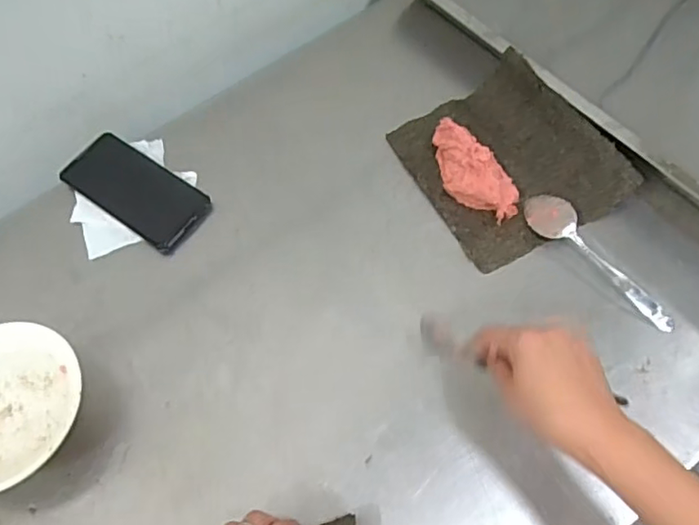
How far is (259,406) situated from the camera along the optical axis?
1.717 ft

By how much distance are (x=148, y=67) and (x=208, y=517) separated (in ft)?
1.593

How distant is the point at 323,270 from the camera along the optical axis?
58.4 centimetres

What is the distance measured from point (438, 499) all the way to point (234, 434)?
18.2cm

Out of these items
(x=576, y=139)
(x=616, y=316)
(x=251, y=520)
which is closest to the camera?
(x=251, y=520)

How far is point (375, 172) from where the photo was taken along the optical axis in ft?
2.068

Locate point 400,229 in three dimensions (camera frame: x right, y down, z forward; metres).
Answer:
(0.052, -0.034, 0.595)

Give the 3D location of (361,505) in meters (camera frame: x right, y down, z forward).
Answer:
(0.010, 0.197, 0.473)

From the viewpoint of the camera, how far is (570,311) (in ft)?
1.767

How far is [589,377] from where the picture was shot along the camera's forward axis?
1.280ft

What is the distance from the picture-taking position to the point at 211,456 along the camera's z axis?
506mm

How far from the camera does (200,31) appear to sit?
68.8cm

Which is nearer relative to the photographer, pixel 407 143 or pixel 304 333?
pixel 304 333

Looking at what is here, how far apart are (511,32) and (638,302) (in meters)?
0.777

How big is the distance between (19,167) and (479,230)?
54.2 centimetres

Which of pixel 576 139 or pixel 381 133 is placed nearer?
pixel 576 139

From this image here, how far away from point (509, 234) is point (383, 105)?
0.705 ft

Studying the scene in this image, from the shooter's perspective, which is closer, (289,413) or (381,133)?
(289,413)

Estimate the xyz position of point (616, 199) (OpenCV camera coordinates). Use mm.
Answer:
(260, -61, 567)

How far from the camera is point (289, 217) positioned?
61.5 centimetres

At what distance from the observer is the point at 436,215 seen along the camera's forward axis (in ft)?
1.951

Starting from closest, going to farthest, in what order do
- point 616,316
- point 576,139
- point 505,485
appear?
1. point 505,485
2. point 616,316
3. point 576,139

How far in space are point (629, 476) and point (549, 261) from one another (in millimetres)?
250
